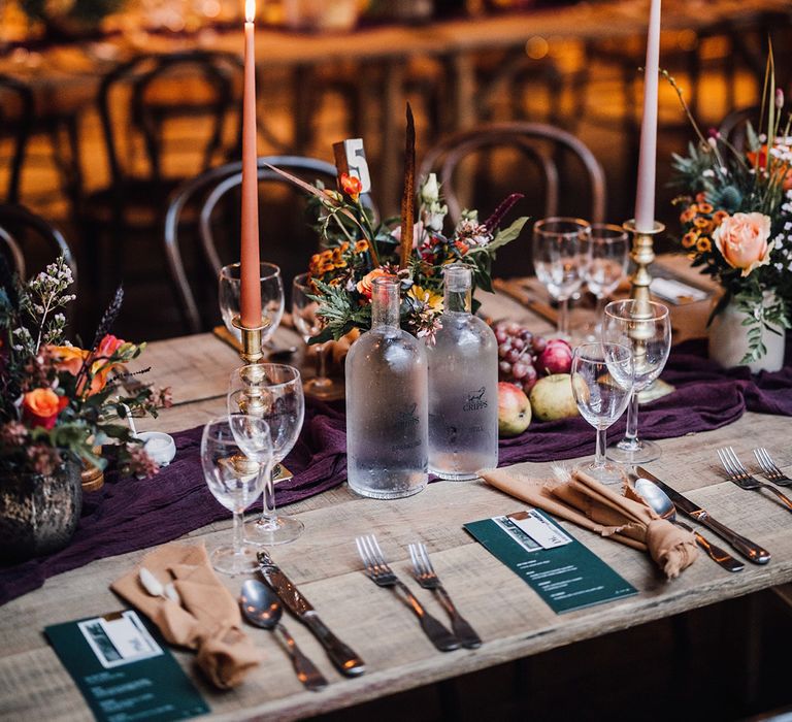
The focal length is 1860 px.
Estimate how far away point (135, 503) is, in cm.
200.0
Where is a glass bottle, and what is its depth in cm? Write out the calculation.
Location: (387, 404)
Endpoints: (385, 276), (387, 497)
Size in pixels = √((387 - 385)² + (497 - 276)²) = 221 px
Real size ≈ 23.6 cm
Distance = focal length × real size / size in pixels = 1860 × 23.6 / 221 = 198.6 cm
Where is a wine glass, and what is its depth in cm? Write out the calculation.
Location: (285, 431)
Endpoints: (268, 363), (276, 543)
Size in pixels = √((276 - 268)² + (543 - 363)²) = 180 px
Real size ≈ 18.8 cm
Distance = focal length × real size / size in pixels = 1860 × 18.8 / 180 = 194.3 cm
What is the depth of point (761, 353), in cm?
230.5
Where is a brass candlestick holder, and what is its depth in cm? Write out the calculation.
Location: (642, 301)
Endpoints: (634, 221), (647, 402)
Size in pixels = √((647 - 634)² + (402 - 221)²) = 181 px
Real size ≈ 21.6 cm
Distance = focal length × real size / size in pixels = 1860 × 21.6 / 181 = 222.0 cm
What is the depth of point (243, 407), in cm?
195.3
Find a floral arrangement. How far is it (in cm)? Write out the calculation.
Location: (396, 256)
Endpoints: (309, 270), (518, 235)
Size in pixels = √((518 - 309)² + (270 - 235)²) = 212 px
Real size ≈ 24.3 cm
Distance = focal length × real size / size in pixels = 1860 × 24.3 / 212 = 213.2 cm
